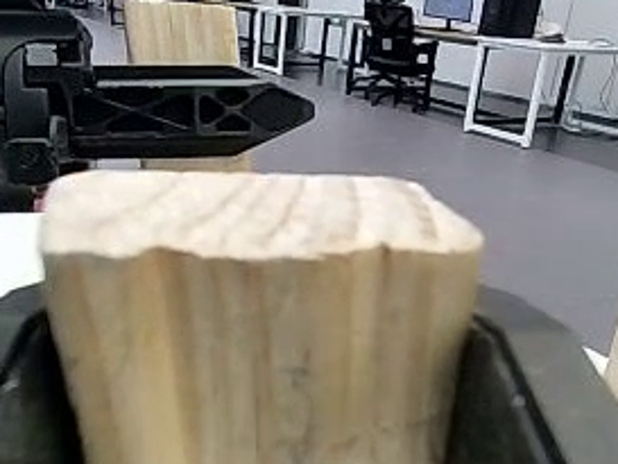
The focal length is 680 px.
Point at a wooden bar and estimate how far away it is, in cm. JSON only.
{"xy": [261, 329], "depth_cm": 7.0}
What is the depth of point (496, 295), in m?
0.08
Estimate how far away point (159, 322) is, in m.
0.07
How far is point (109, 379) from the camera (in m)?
0.07
